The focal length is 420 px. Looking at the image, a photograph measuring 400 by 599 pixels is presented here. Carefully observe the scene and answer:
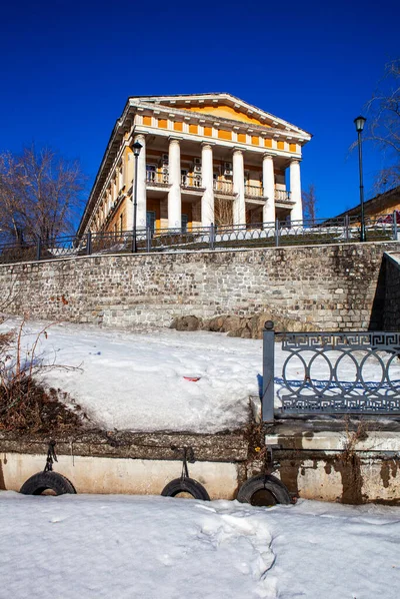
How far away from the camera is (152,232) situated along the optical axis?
15953 mm

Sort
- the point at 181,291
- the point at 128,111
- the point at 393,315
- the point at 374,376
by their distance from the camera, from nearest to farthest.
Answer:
the point at 374,376 < the point at 393,315 < the point at 181,291 < the point at 128,111

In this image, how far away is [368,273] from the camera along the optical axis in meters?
13.6

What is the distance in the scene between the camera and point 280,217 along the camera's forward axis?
33562mm

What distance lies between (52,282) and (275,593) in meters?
14.8

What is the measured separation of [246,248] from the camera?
15.1 metres

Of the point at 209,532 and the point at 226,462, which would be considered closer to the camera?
the point at 209,532

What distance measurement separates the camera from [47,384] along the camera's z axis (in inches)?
212

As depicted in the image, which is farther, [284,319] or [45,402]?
[284,319]

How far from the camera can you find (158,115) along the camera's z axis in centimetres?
2772

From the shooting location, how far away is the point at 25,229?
86.7ft

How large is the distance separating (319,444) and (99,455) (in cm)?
220

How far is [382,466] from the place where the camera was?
13.3ft

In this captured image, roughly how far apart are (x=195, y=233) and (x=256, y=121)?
19703 mm

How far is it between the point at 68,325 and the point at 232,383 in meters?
9.02

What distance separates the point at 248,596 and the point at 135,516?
120cm

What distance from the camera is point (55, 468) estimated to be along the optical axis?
431 cm

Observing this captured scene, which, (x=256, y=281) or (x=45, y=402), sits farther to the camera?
(x=256, y=281)

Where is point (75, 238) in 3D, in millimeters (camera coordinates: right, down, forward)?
(-5100, -2519, 17250)

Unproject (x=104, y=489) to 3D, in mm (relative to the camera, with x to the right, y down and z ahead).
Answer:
(-963, 1921, 4246)

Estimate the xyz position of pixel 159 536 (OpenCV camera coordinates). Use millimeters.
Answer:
(-294, 1725, 3059)

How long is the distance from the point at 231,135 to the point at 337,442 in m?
29.2

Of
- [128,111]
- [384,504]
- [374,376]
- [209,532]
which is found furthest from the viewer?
[128,111]
